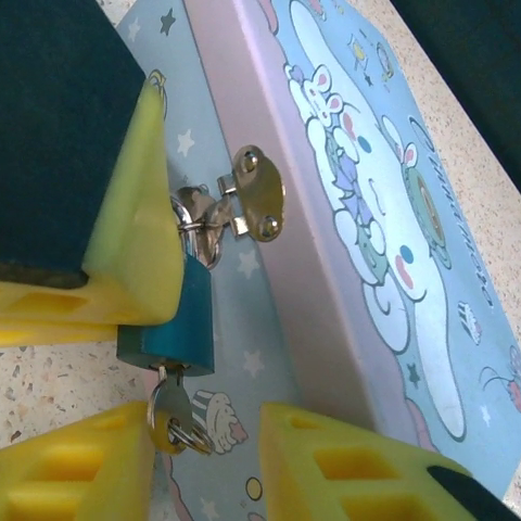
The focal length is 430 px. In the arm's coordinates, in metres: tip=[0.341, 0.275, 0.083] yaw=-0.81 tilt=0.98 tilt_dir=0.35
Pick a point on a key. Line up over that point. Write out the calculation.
Key: pixel (166, 413)
Going straight down, the gripper lands at: (206, 422)
Offset right in the image ~ -0.012 m
Offset up in the image ~ 0.002 m
Image right, in the arm's axes = (cos(yaw), sin(yaw)) = (cos(-0.81), sin(-0.81)) = (0.689, -0.724)
Image up, in the arm's axes = (-sin(yaw), cos(yaw)) = (0.724, 0.689)
Move = offset right * image right + offset up * image up = -0.012 * (0.689, -0.724) + 0.002 * (0.724, 0.689) = (-0.007, 0.010) m
New position = tip + move = (0.341, 0.275) + (-0.007, 0.010) = (0.334, 0.285) m
Distance to move = sqrt((-0.007)**2 + 0.010**2) = 0.012 m
Lined up already (within 0.02 m)? 0.012 < 0.02, so yes
